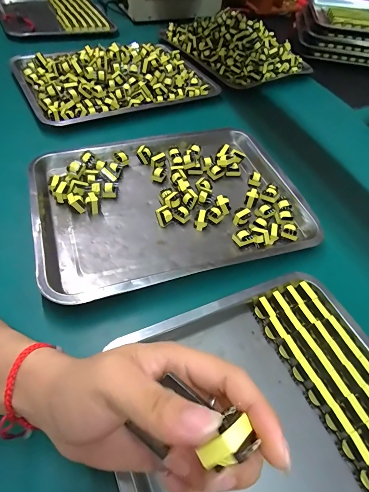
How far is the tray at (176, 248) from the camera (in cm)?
44.0
